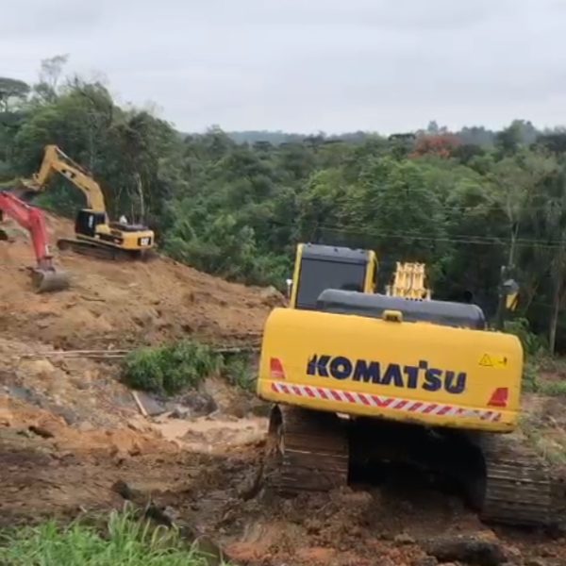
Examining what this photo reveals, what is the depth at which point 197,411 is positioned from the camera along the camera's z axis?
2008 cm

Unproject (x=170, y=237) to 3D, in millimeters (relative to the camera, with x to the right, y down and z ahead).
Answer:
(-3962, -1608, 39438)

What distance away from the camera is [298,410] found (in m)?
9.73

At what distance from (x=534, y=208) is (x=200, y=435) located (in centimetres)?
2309

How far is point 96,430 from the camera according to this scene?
1555 cm

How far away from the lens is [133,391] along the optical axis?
19406 millimetres

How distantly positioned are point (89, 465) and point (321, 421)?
2838 millimetres

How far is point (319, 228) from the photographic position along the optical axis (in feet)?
130

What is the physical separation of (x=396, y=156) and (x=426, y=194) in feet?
40.9

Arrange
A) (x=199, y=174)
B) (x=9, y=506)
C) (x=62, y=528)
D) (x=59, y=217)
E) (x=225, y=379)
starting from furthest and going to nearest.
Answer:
(x=199, y=174), (x=59, y=217), (x=225, y=379), (x=9, y=506), (x=62, y=528)

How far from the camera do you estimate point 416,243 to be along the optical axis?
37.8 meters

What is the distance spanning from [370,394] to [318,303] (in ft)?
4.24

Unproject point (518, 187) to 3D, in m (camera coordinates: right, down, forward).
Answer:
(8.11, -3.30, 38.66)

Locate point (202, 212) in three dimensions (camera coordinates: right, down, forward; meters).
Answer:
(-3.57, -3.11, 49.69)

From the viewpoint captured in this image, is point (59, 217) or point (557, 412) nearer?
point (557, 412)

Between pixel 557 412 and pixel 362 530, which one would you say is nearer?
pixel 362 530

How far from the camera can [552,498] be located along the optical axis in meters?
9.83

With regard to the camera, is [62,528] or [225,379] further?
[225,379]

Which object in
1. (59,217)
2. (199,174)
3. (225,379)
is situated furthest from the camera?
(199,174)

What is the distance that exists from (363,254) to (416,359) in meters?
3.40

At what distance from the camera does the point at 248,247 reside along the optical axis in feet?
126

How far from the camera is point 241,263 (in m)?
38.1

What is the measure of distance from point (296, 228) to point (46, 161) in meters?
18.6
